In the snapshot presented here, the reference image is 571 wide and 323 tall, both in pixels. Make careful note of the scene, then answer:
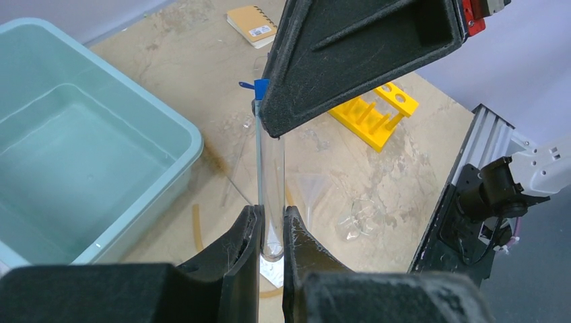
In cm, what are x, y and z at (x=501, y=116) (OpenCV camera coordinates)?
(51.6, -11.6, 69.6)

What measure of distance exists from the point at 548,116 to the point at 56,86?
0.953 m

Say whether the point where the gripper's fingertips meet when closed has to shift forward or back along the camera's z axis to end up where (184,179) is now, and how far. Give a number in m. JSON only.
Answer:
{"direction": "forward", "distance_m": 0.258}

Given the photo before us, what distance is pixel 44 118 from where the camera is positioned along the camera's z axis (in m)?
0.443

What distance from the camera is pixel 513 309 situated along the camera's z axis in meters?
0.495

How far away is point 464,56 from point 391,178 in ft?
1.124

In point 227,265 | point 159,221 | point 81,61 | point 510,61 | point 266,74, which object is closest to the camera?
point 227,265

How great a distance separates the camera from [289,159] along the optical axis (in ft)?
1.730

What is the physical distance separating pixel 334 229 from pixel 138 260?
0.991 ft

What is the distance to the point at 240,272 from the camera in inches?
2.71

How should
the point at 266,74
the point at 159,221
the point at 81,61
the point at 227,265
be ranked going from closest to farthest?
the point at 227,265 → the point at 266,74 → the point at 81,61 → the point at 159,221

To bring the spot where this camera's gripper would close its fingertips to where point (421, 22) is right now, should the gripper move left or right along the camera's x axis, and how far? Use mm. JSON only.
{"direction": "right", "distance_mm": 59}

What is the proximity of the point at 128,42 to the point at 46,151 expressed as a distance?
25.7 centimetres

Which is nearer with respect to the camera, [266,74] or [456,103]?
[266,74]

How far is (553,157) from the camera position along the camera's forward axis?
0.388 meters

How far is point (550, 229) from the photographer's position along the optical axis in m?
0.590

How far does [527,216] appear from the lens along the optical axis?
0.591 m

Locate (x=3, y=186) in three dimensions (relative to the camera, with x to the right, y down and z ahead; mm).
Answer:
(-397, 31, 396)

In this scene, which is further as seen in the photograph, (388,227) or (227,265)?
(388,227)

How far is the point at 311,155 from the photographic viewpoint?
21.35 inches

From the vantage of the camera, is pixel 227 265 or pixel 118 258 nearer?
pixel 227 265

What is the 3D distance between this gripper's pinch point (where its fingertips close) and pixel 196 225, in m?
0.328

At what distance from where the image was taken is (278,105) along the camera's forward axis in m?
0.112

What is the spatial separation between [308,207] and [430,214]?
243mm

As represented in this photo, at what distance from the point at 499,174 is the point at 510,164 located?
2.2 centimetres

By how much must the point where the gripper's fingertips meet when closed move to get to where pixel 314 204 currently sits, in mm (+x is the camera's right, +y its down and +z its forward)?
(50, 45, 352)

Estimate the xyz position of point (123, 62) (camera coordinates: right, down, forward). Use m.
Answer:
(-0.311, -0.191, 0.536)
